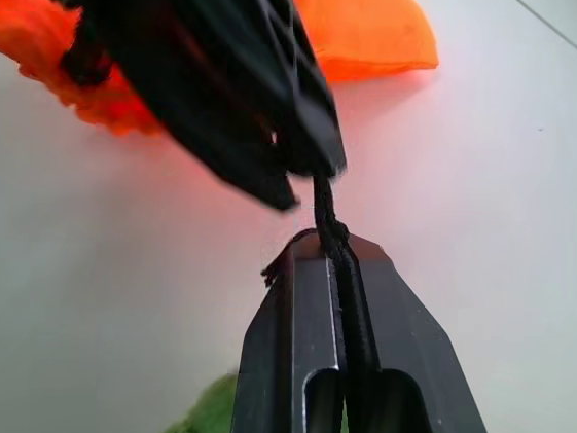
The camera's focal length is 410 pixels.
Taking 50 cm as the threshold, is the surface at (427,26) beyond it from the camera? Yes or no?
no

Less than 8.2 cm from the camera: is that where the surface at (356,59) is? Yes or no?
no

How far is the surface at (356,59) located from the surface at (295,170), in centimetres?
about 11.1 cm

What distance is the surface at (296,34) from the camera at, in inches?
about 3.5 in

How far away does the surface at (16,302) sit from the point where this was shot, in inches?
about 5.2 in

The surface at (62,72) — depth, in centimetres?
about 13.5 cm

